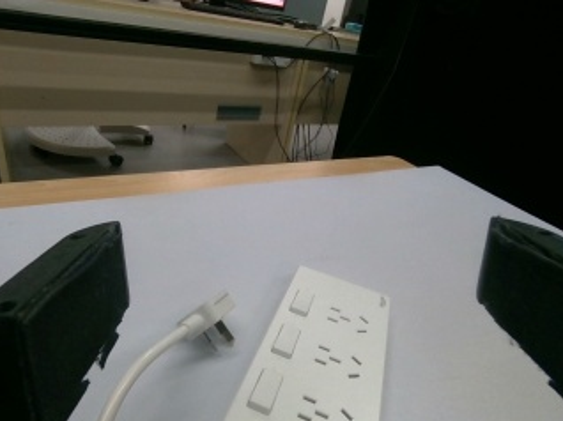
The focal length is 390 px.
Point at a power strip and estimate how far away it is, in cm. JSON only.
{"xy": [312, 382], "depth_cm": 24.4}
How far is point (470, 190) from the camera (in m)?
0.67
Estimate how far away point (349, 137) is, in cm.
170.1
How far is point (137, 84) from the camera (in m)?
1.39
